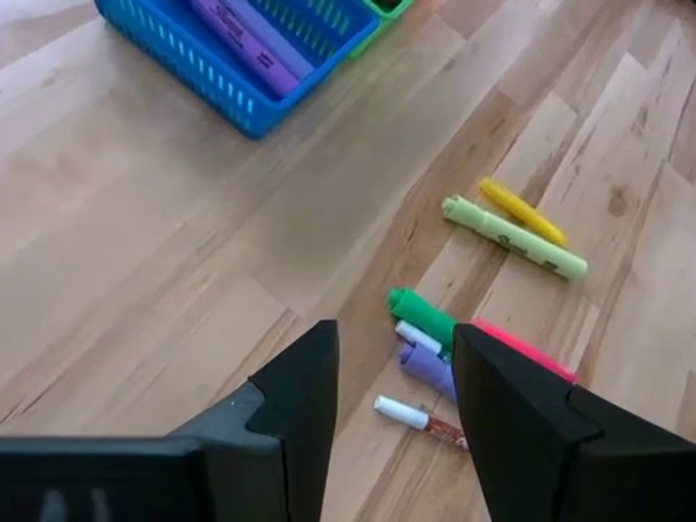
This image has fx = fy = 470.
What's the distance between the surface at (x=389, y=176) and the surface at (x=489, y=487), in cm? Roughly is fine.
Roughly 27 cm.
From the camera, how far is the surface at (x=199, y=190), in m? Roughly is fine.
Looks like 0.29 m.
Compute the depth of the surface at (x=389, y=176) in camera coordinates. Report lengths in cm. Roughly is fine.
About 34 cm.
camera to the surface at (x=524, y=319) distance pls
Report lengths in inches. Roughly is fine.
Close to 13 in.
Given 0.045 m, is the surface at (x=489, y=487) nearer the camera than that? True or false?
false
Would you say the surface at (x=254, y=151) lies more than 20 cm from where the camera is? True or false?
true
